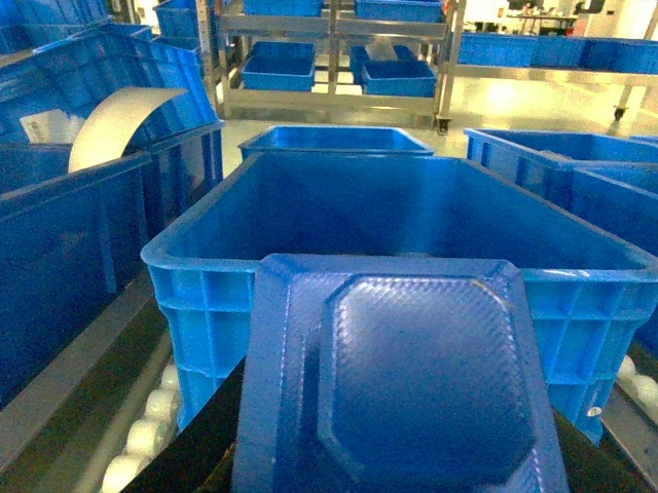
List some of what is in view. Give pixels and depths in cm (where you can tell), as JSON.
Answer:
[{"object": "large blue crate", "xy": [309, 262]}, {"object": "curved white sheet", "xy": [114, 117], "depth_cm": 54.5}]

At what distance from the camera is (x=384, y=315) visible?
63 mm

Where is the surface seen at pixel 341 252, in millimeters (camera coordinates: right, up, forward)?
(6, 8, 662)

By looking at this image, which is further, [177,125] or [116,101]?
[177,125]

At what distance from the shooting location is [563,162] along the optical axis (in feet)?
1.988

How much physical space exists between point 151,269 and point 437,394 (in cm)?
20.2

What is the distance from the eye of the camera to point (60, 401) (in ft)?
1.063

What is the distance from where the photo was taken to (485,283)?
66mm

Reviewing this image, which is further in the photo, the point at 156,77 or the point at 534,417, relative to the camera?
the point at 156,77

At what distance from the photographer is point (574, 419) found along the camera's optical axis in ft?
0.911

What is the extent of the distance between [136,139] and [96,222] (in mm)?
210

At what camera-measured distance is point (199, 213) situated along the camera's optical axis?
1.047 feet

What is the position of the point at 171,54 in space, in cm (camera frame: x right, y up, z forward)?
(-31.5, 38.3, 78.0)

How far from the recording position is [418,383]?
0.201 ft

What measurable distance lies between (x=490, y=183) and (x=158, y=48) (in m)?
0.616

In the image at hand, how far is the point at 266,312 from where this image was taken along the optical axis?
6.5 cm

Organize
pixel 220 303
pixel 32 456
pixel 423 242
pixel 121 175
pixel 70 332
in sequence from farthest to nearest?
pixel 423 242, pixel 121 175, pixel 70 332, pixel 32 456, pixel 220 303
